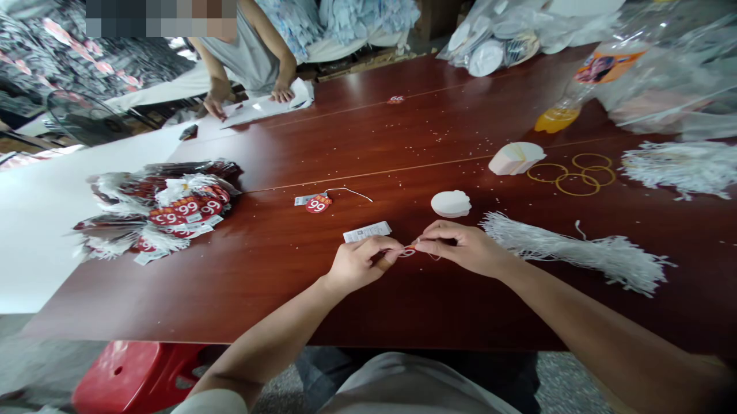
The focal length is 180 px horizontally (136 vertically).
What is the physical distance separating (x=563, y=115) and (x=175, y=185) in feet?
3.25

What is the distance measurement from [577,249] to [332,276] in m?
0.39

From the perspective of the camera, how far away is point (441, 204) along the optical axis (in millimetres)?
364

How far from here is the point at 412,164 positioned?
18.63 inches

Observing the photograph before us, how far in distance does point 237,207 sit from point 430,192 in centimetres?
56.1

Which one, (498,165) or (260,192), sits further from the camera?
(260,192)

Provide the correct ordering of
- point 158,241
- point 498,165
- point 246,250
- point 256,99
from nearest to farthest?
1. point 498,165
2. point 246,250
3. point 158,241
4. point 256,99

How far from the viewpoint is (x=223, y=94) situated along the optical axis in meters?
1.01

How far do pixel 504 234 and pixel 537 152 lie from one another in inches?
8.67

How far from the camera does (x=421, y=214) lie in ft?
1.30

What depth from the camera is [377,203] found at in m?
0.43

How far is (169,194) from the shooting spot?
50.2 centimetres

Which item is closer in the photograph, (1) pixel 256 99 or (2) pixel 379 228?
(2) pixel 379 228

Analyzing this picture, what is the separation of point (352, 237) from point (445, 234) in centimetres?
18.0

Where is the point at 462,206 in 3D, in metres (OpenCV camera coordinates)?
(0.193, -0.013, 0.352)

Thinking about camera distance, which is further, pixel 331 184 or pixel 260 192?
pixel 260 192

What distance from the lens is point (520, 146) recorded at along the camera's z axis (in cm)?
35.8

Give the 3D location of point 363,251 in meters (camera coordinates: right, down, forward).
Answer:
(-0.001, 0.074, 0.249)

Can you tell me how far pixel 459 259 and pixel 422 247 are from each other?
1.98 inches

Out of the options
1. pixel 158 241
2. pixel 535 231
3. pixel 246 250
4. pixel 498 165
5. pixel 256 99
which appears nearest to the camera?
pixel 535 231

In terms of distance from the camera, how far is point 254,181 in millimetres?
598

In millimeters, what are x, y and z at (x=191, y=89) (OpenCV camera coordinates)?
(-1899, -1791, 1991)

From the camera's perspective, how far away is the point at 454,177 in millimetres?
426
